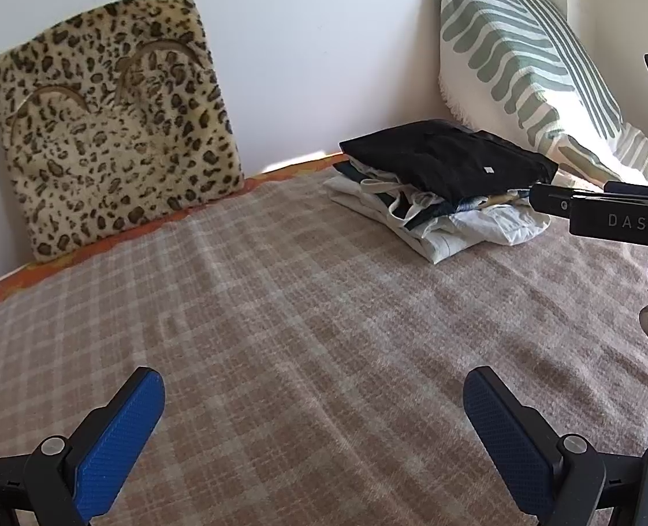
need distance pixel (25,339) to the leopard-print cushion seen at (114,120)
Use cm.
Approx. 33 centimetres.
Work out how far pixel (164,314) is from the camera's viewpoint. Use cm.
Approx. 32 centimetres.
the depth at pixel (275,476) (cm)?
Approx. 19 centimetres.
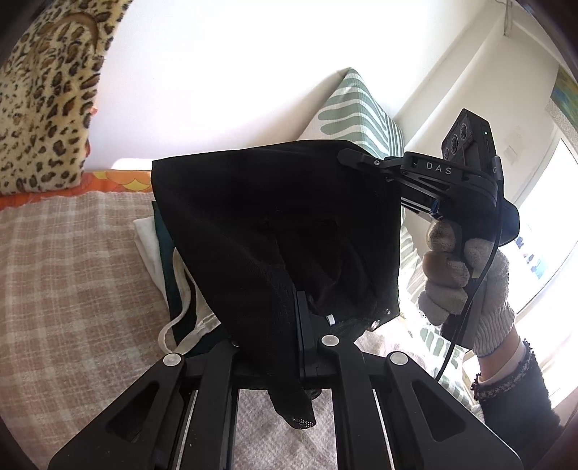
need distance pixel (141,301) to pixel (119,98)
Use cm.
Approx. 36 centimetres.
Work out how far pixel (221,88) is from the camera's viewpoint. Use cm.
Approx. 37 centimetres.
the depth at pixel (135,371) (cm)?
Approx. 14 centimetres.
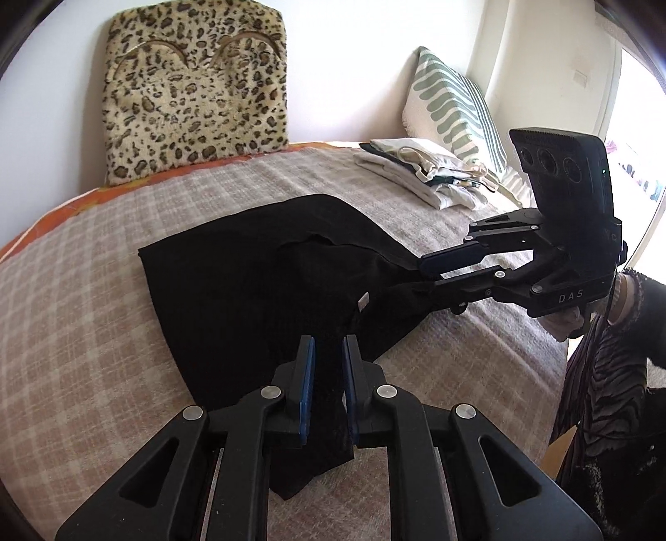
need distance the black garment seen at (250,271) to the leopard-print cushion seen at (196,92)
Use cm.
Approx. 39 centimetres.
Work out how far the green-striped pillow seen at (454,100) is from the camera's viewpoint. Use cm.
Approx. 64 centimetres.
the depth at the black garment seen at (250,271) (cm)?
Approx. 20 centimetres.
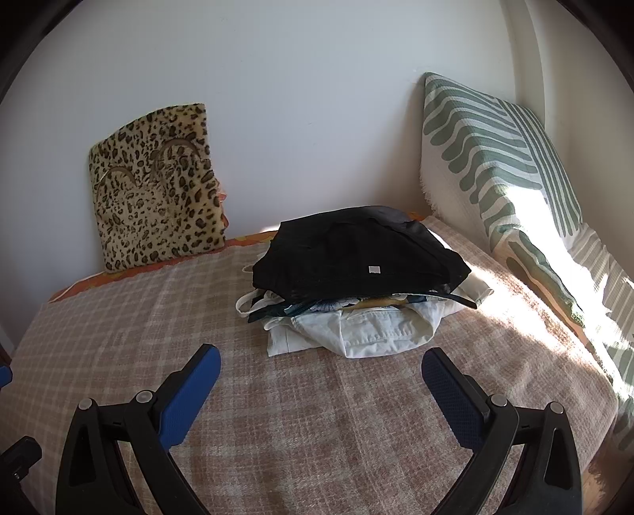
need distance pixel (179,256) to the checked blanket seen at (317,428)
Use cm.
Approx. 46 centimetres.
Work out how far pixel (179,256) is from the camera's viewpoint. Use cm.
Approx. 48 centimetres.
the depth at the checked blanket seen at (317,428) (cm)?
Approx. 19 centimetres.
